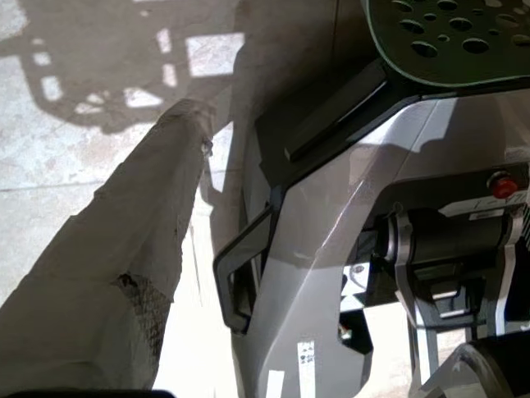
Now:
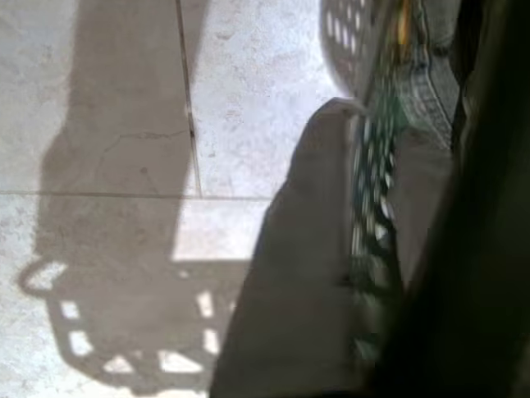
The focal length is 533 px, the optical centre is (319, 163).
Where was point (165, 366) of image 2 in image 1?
[130, 102]
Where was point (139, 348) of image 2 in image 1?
[107, 88]
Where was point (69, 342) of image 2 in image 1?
[42, 88]
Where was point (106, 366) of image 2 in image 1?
[77, 108]
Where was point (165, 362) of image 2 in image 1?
[130, 99]
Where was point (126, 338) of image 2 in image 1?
[95, 79]
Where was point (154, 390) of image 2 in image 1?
[122, 126]
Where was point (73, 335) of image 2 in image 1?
[45, 81]
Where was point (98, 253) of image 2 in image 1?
out of view
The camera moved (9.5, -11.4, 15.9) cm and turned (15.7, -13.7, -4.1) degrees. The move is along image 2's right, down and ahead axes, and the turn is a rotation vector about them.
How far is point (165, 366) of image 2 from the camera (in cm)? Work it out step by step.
In image 1: (130, 102)
Lens distortion: small
Without the rotation = (130, 102) rotated by (-15.7, 13.7, 4.1) degrees = (264, 241)
Shift in y = 241 - 366 = -125 px
Pixels from centre = 241 - 163 = 78 px
Depth = (focal length · move down - pixels from centre · move ahead) / shift = (533 · (-11.4) - 78 · 15.9) / (-125) = (-6076.2 - 1240.2) / (-125) = -7316.4 / (-125) = 58.5 cm
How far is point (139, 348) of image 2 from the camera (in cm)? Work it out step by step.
In image 1: (107, 88)
Lens distortion: small
Without the rotation = (107, 88) rotated by (-15.7, 13.7, 4.1) degrees = (246, 226)
Shift in y = 226 - 348 = -122 px
Pixels from centre = 226 - 163 = 63 px
Depth = (focal length · move down - pixels from centre · move ahead) / shift = (533 · (-11.4) - 63 · 15.9) / (-122) = (-6076.2 - 1001.7) / (-122) = -7077.9 / (-122) = 58.0 cm
